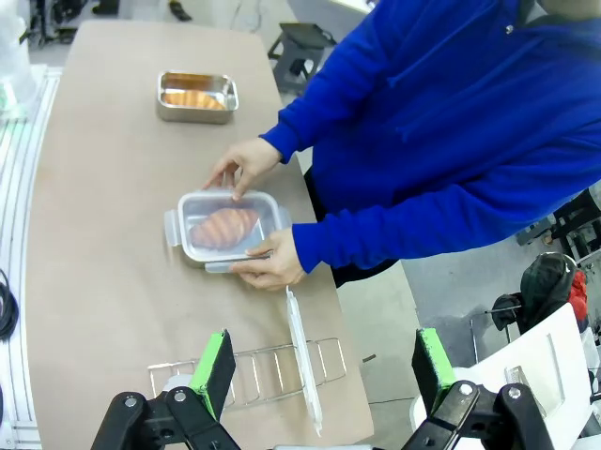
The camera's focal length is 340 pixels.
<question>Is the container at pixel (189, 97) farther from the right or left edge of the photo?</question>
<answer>right</answer>
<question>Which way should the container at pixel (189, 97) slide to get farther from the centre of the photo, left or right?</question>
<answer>left</answer>
